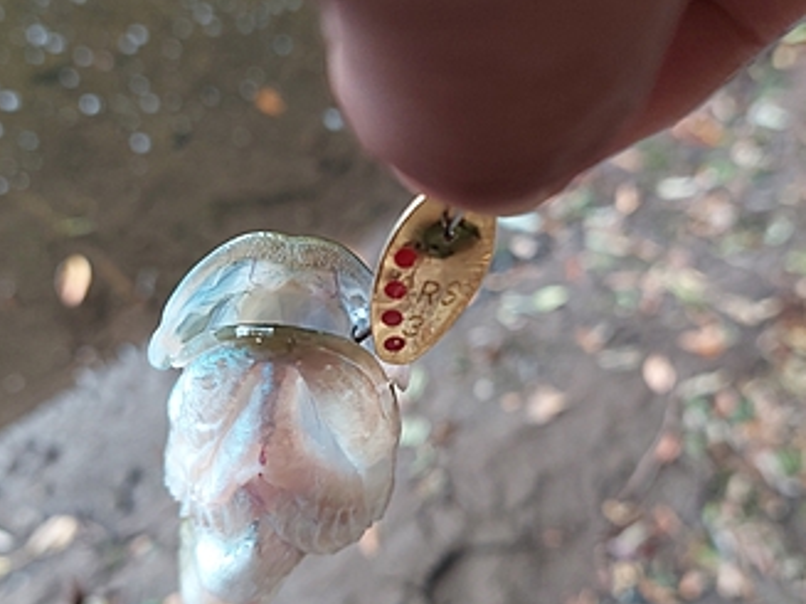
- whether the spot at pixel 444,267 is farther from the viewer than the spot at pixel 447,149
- Yes
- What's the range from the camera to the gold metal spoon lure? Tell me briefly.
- Looks like 20.9 centimetres.
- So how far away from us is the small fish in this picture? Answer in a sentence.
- It's roughly 21.0 centimetres from the lens.
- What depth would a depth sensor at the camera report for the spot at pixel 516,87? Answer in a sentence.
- That's 17.1 centimetres.
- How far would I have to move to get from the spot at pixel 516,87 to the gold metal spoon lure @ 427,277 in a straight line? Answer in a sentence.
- I'd say 4.3 centimetres.
